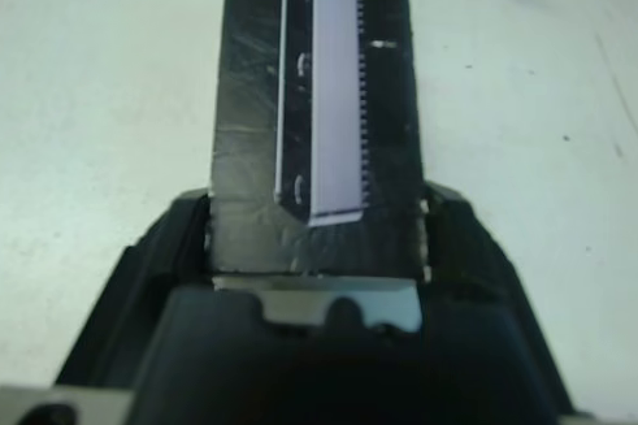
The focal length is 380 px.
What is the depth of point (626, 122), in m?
0.20
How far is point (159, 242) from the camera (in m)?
0.08
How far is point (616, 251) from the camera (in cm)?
17.0
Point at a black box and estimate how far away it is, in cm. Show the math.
Position in the image: (317, 176)
Edge pixels: (219, 93), (415, 96)
Apparent size = √((415 − 219)² + (96 − 93)²) = 196 px
True size ≈ 5.7 cm
Depth = focal length × true size / apparent size = 380 × 5.7 / 196 = 11.1 cm
